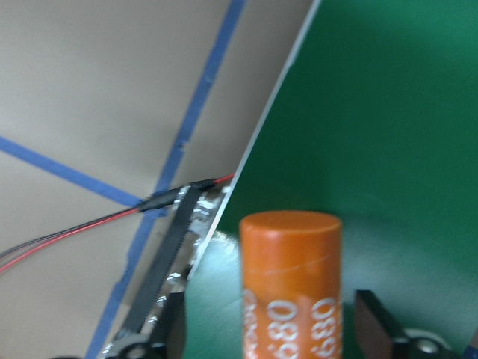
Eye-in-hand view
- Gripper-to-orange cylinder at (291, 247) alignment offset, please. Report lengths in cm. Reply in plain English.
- Depth aside, aligning with the orange cylinder needs a move of 0.9cm to the right and 3.2cm up.
